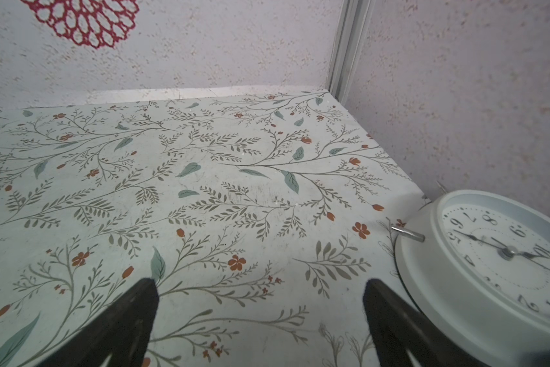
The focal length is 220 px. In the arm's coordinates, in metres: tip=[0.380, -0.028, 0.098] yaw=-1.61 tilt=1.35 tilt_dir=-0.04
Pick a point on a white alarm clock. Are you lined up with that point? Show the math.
White alarm clock: pixel (486, 274)
Going straight down, the gripper lands at: (260, 352)
Error right in the picture: about 0.155 m
Error up in the picture: about 0.033 m
Picture right, in the arm's axes = (cos(yaw), sin(yaw)) = (cos(-1.61), sin(-1.61)) = (-0.039, -0.999)
Picture up, in the arm's axes = (-sin(yaw), cos(yaw)) = (0.999, -0.039)
Move = error right * picture right + error up * picture up = 0.155 * (-0.039, -0.999) + 0.033 * (0.999, -0.039) = (0.027, -0.156) m
Target = tip + move = (0.380, -0.028) + (0.027, -0.156) = (0.407, -0.184) m
Distance to move = sqrt(0.027^2 + (-0.156)^2) = 0.158 m
Lined up (within 0.02 m)? 0.158 >= 0.02, so no
